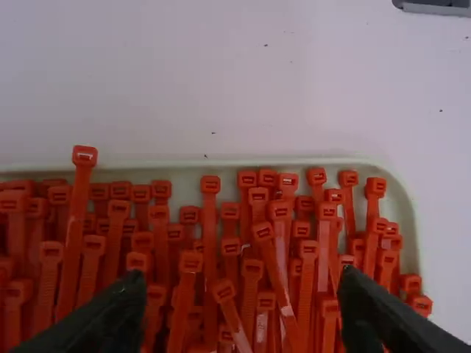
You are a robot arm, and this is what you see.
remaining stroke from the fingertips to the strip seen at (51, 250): 23 mm
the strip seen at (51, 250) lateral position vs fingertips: left: 79 mm
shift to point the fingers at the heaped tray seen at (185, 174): left: 28 mm, up: 12 mm
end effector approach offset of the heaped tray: 59 mm
